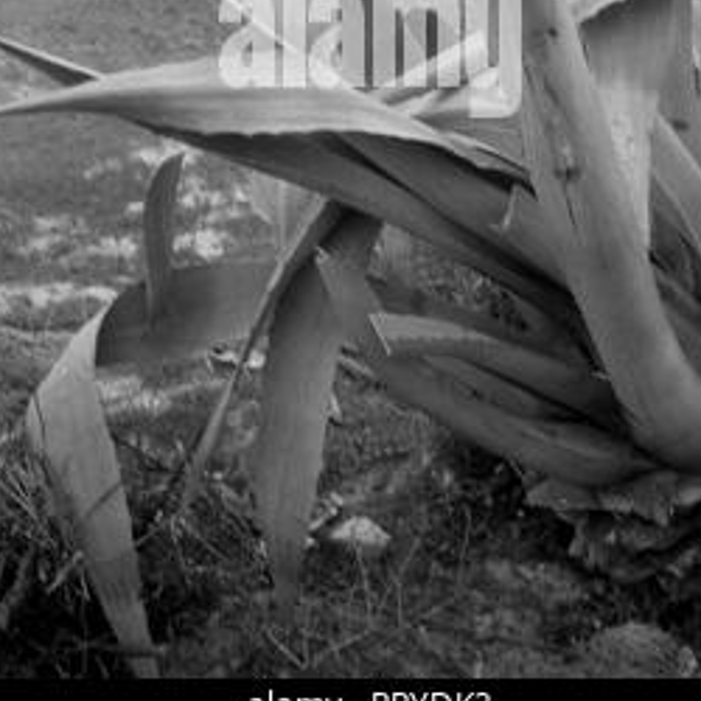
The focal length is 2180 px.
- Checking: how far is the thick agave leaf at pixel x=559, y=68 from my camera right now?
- 3.01 m
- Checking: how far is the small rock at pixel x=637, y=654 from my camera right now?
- 3.37 m
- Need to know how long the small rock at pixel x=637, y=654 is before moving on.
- 0.17 m
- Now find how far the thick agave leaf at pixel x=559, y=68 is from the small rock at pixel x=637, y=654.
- 0.99 m
